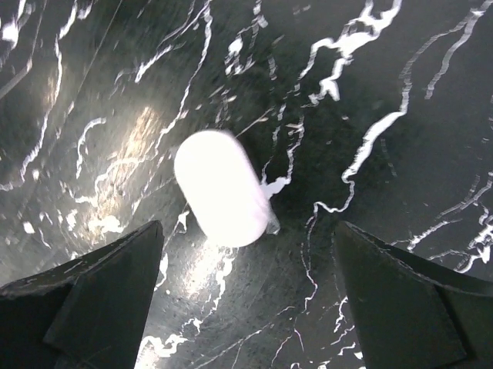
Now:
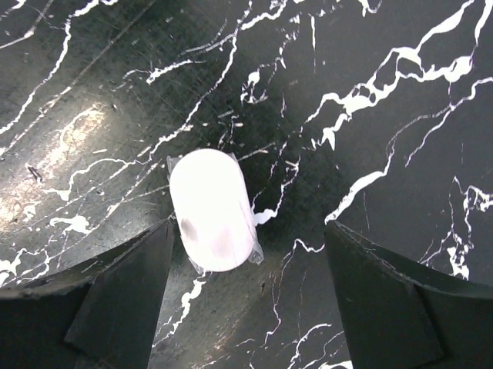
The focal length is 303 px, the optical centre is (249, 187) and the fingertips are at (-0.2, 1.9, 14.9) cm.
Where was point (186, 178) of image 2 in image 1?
[188, 167]
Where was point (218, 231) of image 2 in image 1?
[230, 210]
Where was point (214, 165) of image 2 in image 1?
[211, 147]
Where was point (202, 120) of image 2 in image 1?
[195, 104]
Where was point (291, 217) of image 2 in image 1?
[306, 181]
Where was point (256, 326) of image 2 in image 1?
[292, 293]
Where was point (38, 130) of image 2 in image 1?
[59, 150]
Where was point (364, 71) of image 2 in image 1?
[354, 3]
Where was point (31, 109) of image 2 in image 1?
[48, 133]
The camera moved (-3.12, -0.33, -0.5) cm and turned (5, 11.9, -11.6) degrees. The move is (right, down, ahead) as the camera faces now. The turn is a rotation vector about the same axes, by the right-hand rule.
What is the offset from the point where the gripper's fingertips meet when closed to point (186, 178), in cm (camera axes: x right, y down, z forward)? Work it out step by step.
Same point in image 1: (188, 167)
Lens distortion: small
Without the rotation = (188, 167) rotated by (-5, -11.9, 11.6) degrees = (122, 174)
Parallax in x = 122 - 186 = -64 px
Pixels from centre = 122 - 249 = -127 px
Depth = (focal length * move right - pixels from centre * move ahead) / parallax = (303 * (-3.12) - (-127) * (-0.5)) / (-64) = (-945.36 - 63.5) / (-64) = -1008.86 / (-64) = 15.8 cm
Right of the camera = (x - centre x) * depth / focal length = (186 - 249) * 15.8 / 303 = -3.3 cm
Down from the camera = (y - centre y) * depth / focal length = (178 - 187) * 15.8 / 303 = -0.5 cm
Offset = (right, down, depth) - fingertips = (-3.3, -0.5, 15.8) - (-0.2, 1.9, 14.9) = (-3.1, -2.4, 0.9) cm
If I closed now, would that point be between the fingertips? no
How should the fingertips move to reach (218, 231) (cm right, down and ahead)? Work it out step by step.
Same point in image 1: (230, 210)
Lens distortion: small
Without the rotation = (230, 210) rotated by (-5, -11.9, 11.6) degrees = (158, 227)
Parallax in x = 158 - 218 = -60 px
Pixels from centre = 158 - 249 = -91 px
Depth = (focal length * move right - pixels from centre * move ahead) / parallax = (303 * (-3.12) - (-91) * (-0.5)) / (-60) = (-945.36 - 45.5) / (-60) = -990.86 / (-60) = 16.5 cm
Right of the camera = (x - centre x) * depth / focal length = (218 - 249) * 16.5 / 303 = -1.7 cm
Down from the camera = (y - centre y) * depth / focal length = (231 - 187) * 16.5 / 303 = 2.4 cm
Offset = (right, down, depth) - fingertips = (-1.7, 2.4, 16.5) - (-0.2, 1.9, 14.9) = (-1.5, 0.5, 1.6) cm
If I closed now, would that point be between the fingertips? maybe
